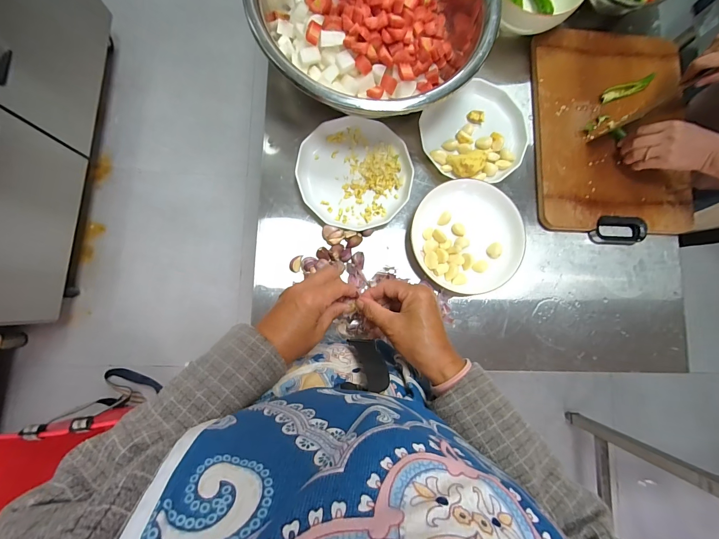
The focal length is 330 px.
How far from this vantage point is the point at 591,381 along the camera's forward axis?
4.596 feet

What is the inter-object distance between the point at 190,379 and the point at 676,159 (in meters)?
0.791

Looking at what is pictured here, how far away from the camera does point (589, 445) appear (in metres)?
1.242

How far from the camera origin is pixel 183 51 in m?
1.286

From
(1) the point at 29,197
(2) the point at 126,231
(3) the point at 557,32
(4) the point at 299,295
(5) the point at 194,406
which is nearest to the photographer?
(5) the point at 194,406

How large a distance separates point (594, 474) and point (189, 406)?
4.971 feet

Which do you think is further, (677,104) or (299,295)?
(677,104)

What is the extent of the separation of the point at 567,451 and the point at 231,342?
1.581 m

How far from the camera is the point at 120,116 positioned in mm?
1296

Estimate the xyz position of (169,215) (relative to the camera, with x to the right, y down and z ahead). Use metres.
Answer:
(-0.774, -0.222, 1.329)

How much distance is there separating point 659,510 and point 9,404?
2.634 metres

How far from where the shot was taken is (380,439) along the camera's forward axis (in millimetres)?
188

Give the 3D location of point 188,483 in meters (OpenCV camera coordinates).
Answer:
(-0.085, 0.107, 0.163)

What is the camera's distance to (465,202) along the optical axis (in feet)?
1.856

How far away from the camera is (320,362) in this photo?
0.367 m

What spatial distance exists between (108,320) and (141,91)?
2.984 feet

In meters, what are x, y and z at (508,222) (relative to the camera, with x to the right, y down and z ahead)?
(0.261, -0.083, 0.571)

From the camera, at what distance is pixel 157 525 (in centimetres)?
14.0

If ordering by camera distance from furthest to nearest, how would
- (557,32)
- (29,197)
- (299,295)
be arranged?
(29,197) > (557,32) > (299,295)

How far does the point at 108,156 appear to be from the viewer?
1318mm

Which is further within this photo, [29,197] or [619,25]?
[29,197]

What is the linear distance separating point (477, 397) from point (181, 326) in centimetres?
132.2

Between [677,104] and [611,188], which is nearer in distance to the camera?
[611,188]
